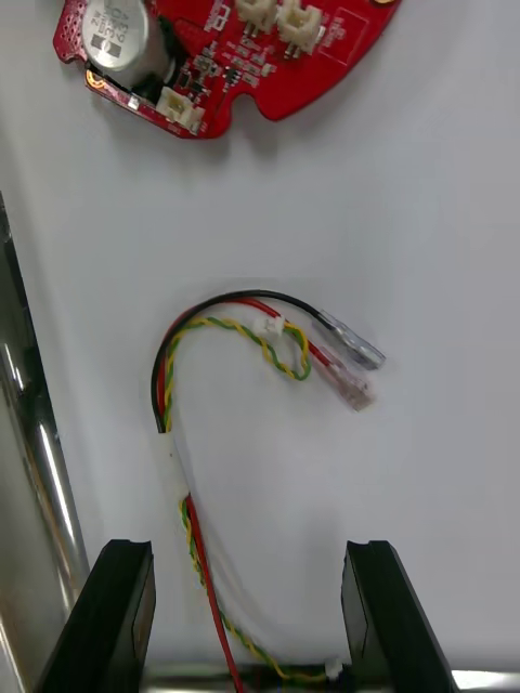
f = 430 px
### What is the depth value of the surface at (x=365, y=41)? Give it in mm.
The z-distance from the camera to the surface at (x=365, y=41) is 91 mm.

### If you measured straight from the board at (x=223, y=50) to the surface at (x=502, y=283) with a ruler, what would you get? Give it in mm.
distance from the board at (x=223, y=50) to the surface at (x=502, y=283) is roughly 92 mm

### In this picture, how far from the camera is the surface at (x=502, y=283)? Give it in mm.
The distance from the camera to the surface at (x=502, y=283) is 115 mm.

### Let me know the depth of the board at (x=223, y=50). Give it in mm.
By my estimate, the board at (x=223, y=50) is 97 mm from the camera.

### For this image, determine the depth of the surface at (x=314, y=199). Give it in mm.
From the viewpoint of this photo, the surface at (x=314, y=199) is 114 mm away.

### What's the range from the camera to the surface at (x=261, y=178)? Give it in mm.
The z-distance from the camera to the surface at (x=261, y=178) is 114 mm.

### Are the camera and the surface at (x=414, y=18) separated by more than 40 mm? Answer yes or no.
Yes.

